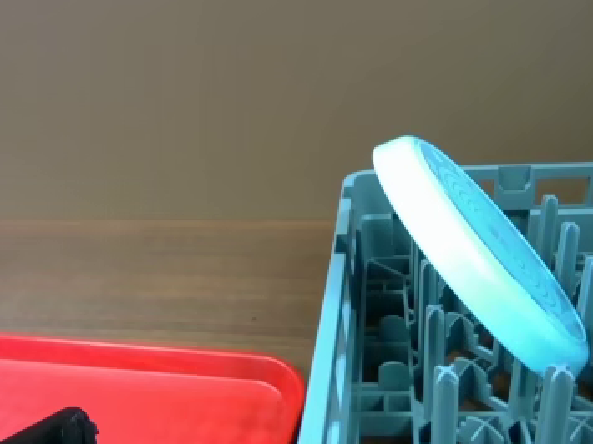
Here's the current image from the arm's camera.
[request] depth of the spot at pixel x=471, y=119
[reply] 22.3 inches.
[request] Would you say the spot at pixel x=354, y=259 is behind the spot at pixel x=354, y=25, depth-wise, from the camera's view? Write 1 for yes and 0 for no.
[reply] 0
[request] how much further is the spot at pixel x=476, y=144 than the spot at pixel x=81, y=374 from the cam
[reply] 6.0 inches.
